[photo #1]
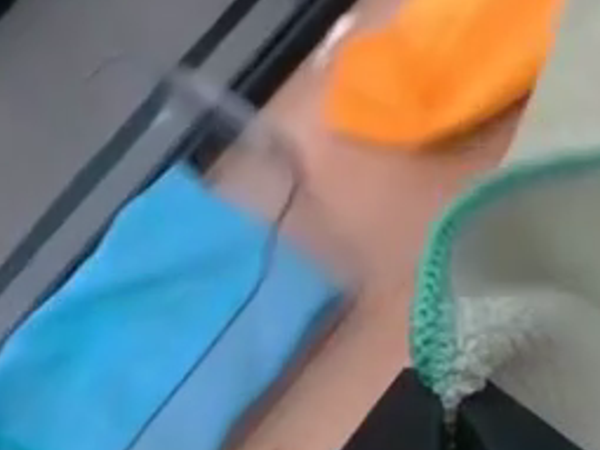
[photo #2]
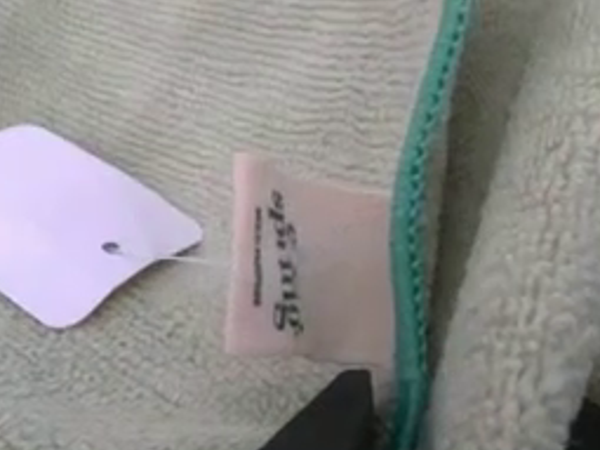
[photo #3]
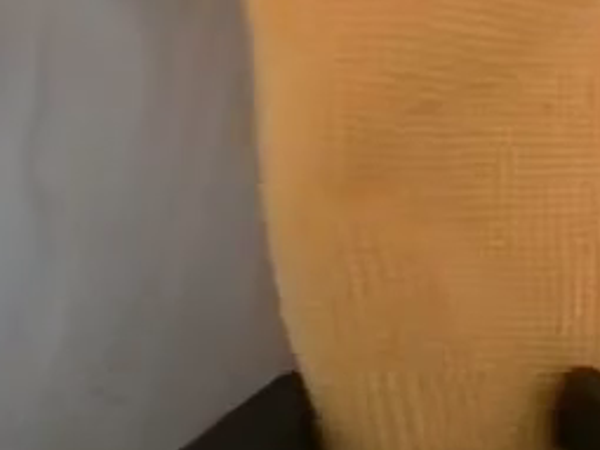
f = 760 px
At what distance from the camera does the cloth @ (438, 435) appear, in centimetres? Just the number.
9.2

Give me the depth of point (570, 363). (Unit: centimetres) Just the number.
9.9

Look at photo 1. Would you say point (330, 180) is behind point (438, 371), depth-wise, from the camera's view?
yes

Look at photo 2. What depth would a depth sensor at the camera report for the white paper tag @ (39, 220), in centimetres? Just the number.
14.0

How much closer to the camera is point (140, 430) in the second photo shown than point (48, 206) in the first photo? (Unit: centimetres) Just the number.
174.8

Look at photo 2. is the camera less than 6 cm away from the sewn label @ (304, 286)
no

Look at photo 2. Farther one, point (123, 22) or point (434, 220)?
point (123, 22)

